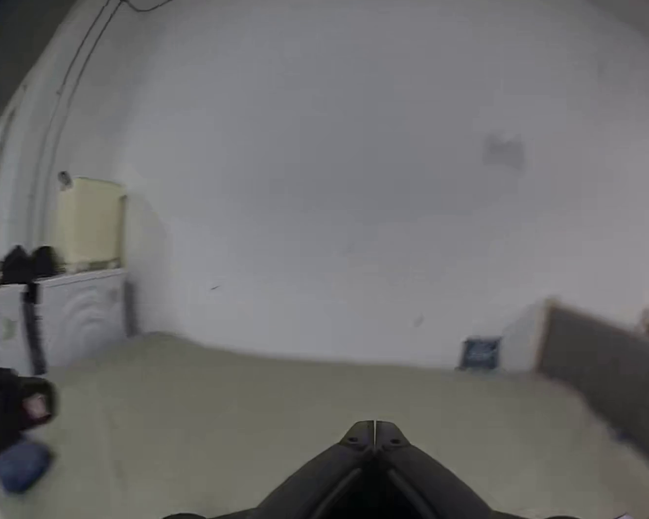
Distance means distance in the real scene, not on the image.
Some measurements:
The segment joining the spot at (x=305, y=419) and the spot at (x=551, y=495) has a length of 638 mm.
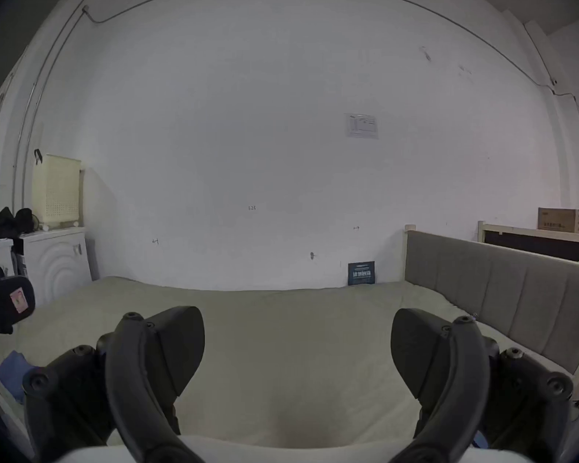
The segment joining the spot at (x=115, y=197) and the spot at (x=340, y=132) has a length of 1562 mm.
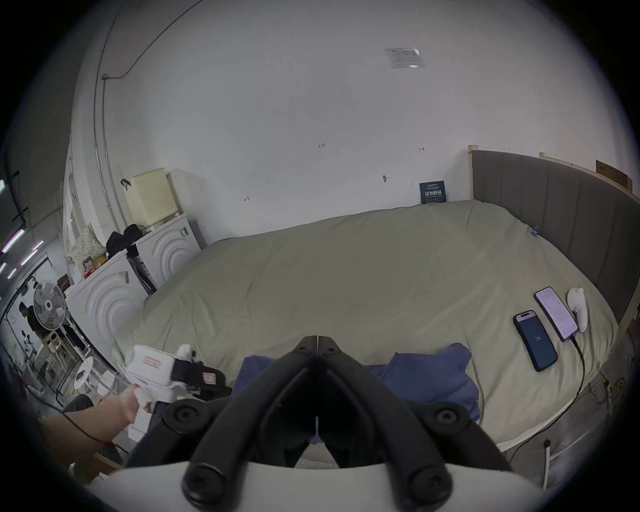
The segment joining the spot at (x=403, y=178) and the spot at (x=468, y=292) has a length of 894 mm.
